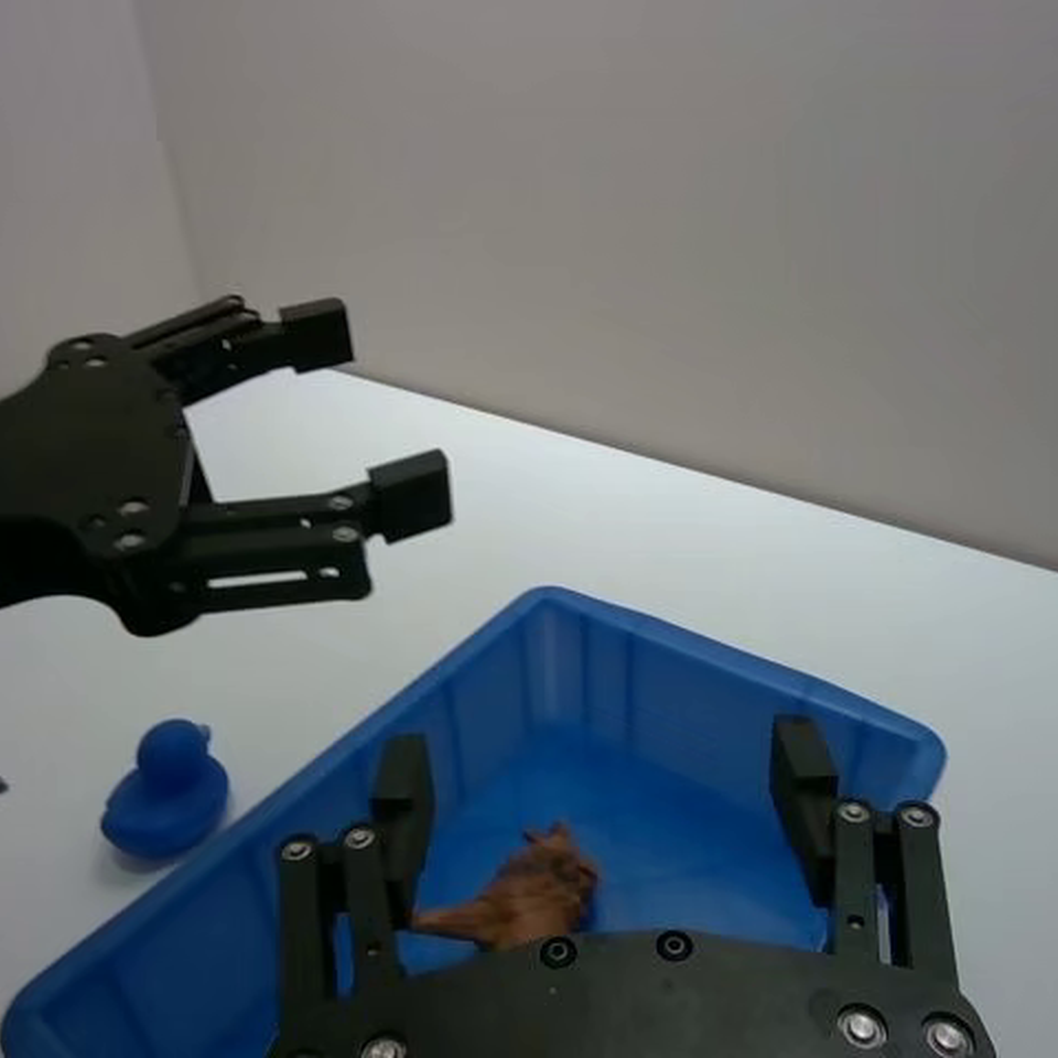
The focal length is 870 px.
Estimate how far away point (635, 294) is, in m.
0.590
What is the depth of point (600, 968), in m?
0.101
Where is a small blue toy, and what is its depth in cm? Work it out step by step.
Pixel: (164, 790)
Endpoints: (137, 860), (208, 731)
Size in the image = sqrt((208 - 137)**2 + (860 - 731)**2) = 147 px
Physical size ~ 5.6 cm
Distance from the camera = focal length * physical size / size in the image = 870 * 5.6 / 147 = 33.1 cm
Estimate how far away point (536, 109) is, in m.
0.565
